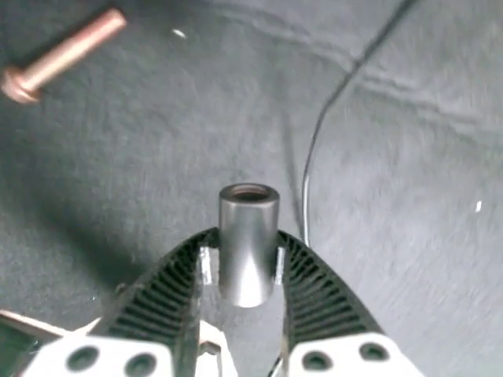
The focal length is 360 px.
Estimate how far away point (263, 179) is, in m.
0.240
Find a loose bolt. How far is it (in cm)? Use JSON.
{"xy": [60, 53], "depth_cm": 20.9}
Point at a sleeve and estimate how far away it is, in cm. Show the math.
Location: (248, 247)
Opposite edges: (249, 183), (249, 307)
Apparent span = 307 - 183 = 124 px
Physical span ≈ 4.0 cm
Distance = focal length * physical span / apparent span = 360 * 4.0 / 124 = 11.6 cm
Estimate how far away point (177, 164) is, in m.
0.234
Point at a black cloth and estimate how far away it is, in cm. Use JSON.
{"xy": [425, 157], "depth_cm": 23.6}
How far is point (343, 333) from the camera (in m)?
0.083
